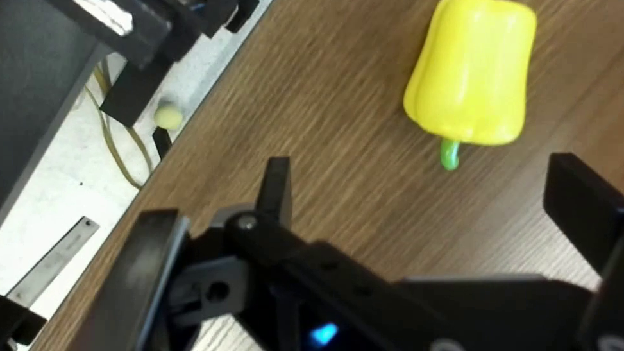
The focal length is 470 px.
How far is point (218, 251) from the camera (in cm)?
11.1
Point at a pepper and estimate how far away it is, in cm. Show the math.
Location: (472, 72)
Opposite edges: (411, 74), (526, 89)
Span in pixels = √((526 - 411)² + (89 - 74)²) = 116 px
Physical span ≈ 5.0 cm
Distance from the camera = focal length · physical span / span in pixels = 470 · 5.0 / 116 = 20.3 cm
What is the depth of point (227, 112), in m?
0.229
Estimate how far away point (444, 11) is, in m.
0.198
